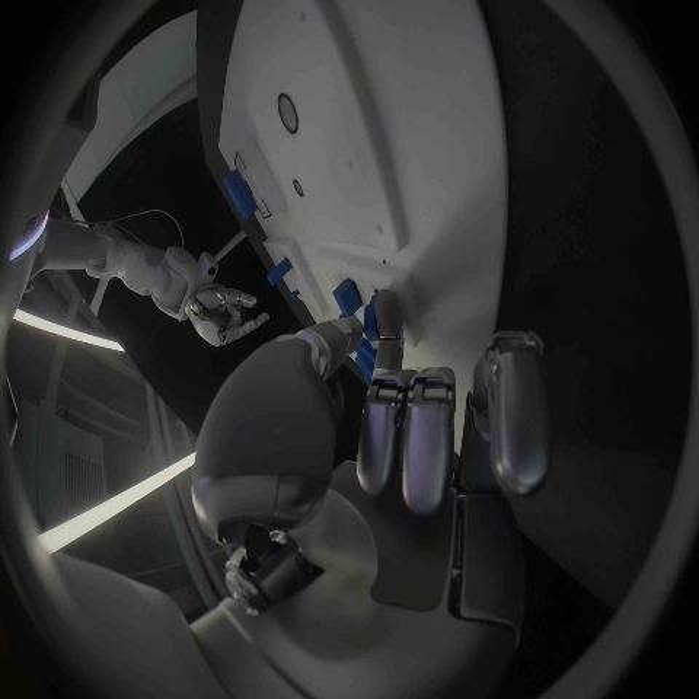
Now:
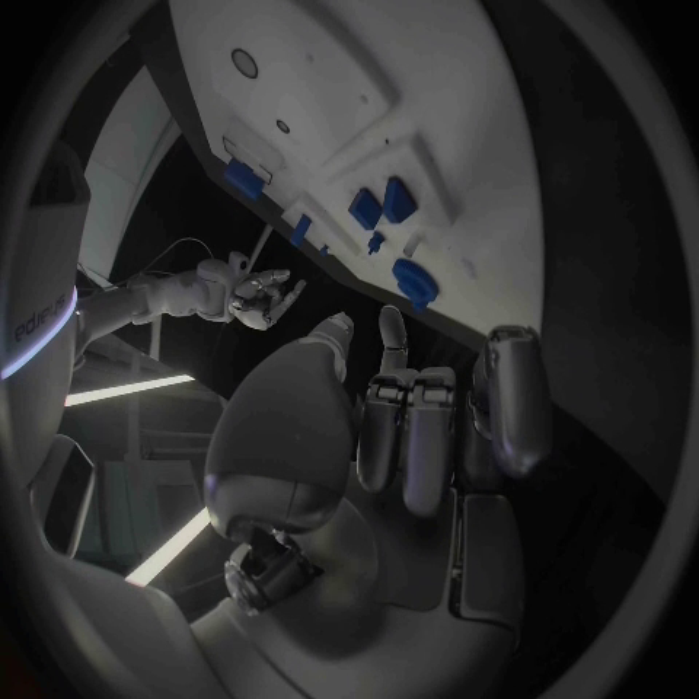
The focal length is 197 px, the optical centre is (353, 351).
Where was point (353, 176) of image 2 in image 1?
[345, 267]
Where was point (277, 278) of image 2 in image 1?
[242, 301]
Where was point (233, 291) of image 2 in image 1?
[195, 294]
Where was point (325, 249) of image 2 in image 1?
[296, 294]
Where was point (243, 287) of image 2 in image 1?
[206, 294]
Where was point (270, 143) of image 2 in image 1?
[279, 184]
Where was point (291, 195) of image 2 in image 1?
[280, 234]
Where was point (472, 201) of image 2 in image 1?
[435, 336]
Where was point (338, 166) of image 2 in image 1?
[334, 246]
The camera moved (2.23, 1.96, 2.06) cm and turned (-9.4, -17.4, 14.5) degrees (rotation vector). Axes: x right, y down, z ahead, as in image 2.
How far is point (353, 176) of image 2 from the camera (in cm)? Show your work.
Same point in image 1: (345, 267)
Lens distortion: too large to triangulate
Depth ~ 12.3 cm
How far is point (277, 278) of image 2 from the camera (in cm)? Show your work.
Same point in image 1: (242, 301)
Lens distortion: too large to triangulate
Depth ~ 34.7 cm
